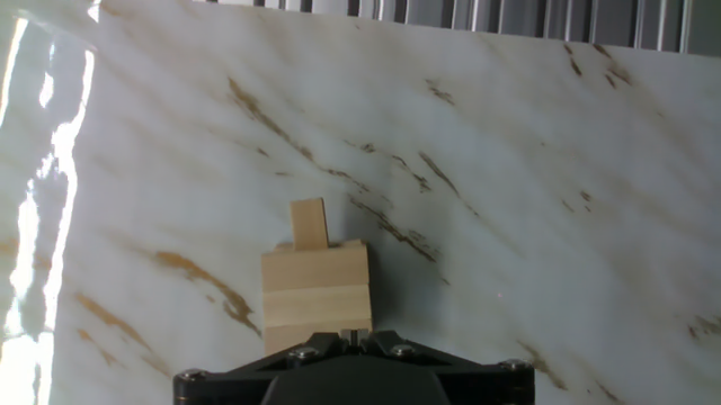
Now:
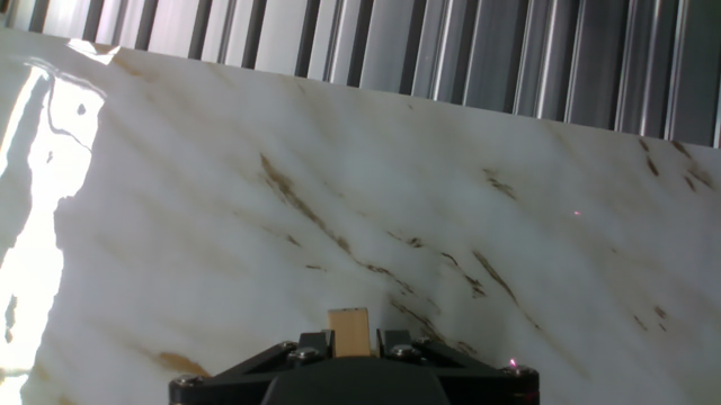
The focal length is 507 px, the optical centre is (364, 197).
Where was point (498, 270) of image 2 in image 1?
[441, 168]
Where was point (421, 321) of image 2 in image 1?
[377, 215]
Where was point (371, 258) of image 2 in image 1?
[331, 163]
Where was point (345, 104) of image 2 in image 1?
[300, 28]
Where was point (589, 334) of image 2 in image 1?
[522, 218]
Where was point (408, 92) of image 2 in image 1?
[356, 15]
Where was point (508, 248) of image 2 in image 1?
[450, 148]
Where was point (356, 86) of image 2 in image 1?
[309, 11]
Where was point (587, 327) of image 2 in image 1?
[520, 212]
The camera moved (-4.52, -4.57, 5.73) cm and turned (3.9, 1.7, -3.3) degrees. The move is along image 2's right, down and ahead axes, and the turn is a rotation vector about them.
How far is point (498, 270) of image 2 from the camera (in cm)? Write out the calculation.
In image 1: (441, 168)
Lens distortion: small
Corrected for the turn = (441, 168) rotated by (-3.9, -1.7, 3.3) degrees = (426, 207)
Shift in x = 426 - 498 = -72 px
Pixels from centre = 426 - 364 = 62 px
Depth = (focal length × move right - pixels from centre × move ahead) / shift = (507 × (-4.52) - 62 × 5.73) / (-72) = (-2291.64 - 355.26) / (-72) = -2646.9 / (-72) = 36.8 cm
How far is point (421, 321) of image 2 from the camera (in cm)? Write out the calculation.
In image 1: (377, 215)
Lens distortion: small
Corrected for the turn = (377, 215) rotated by (-3.9, -1.7, 3.3) degrees = (360, 250)
Shift in y = 250 - 321 = -71 px
Pixels from centre = 250 - 197 = 53 px
Depth = (focal length × move down - pixels from centre × move ahead) / shift = (507 × (-4.57) - 53 × 5.73) / (-71) = (-2316.99 - 303.69) / (-71) = -2620.68 / (-71) = 36.9 cm
